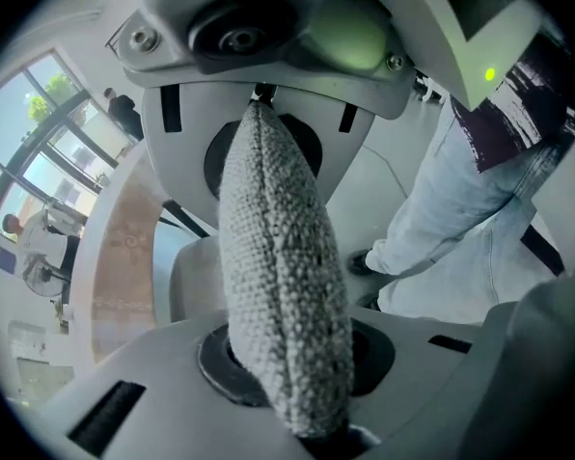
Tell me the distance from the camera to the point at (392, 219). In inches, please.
Estimated at 32.3 in.

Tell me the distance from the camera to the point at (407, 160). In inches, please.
That's 35.6 in.

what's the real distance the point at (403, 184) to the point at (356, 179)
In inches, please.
Close to 14.0 in.

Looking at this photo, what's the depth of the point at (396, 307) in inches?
Roughly 19.5 in.

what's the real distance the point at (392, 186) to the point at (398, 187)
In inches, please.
~2.0 in

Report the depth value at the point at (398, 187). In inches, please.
Roughly 33.9 in.

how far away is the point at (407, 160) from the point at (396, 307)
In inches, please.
Best guess: 43.3 in.

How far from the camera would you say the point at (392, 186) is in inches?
Close to 34.6 in.

